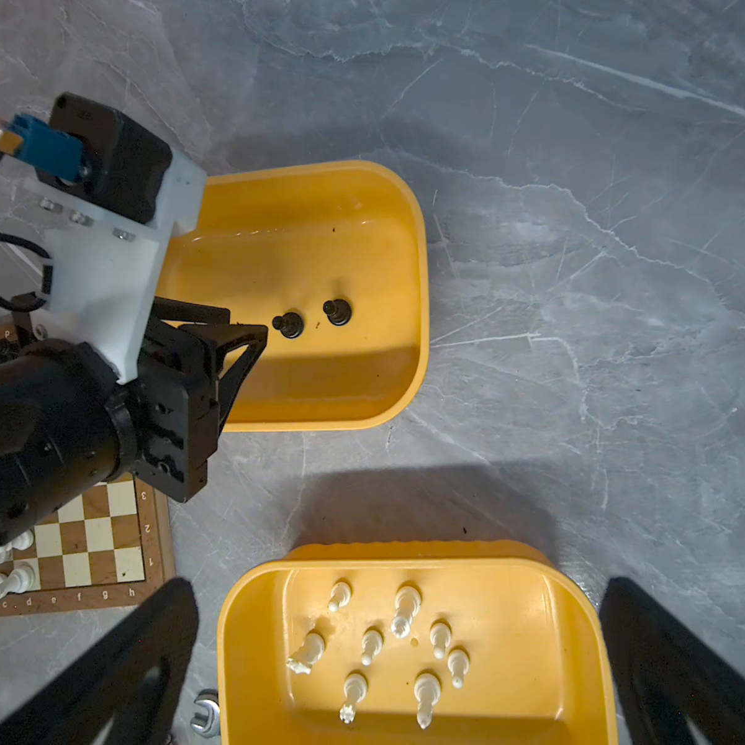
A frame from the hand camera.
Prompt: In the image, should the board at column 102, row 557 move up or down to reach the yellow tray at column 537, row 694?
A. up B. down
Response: B

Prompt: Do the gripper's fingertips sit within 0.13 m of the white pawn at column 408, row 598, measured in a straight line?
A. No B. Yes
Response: A

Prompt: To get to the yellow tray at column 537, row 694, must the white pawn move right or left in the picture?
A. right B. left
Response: A

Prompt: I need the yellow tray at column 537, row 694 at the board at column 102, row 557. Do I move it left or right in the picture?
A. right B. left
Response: B

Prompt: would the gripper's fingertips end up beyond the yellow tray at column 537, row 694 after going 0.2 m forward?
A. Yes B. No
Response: A

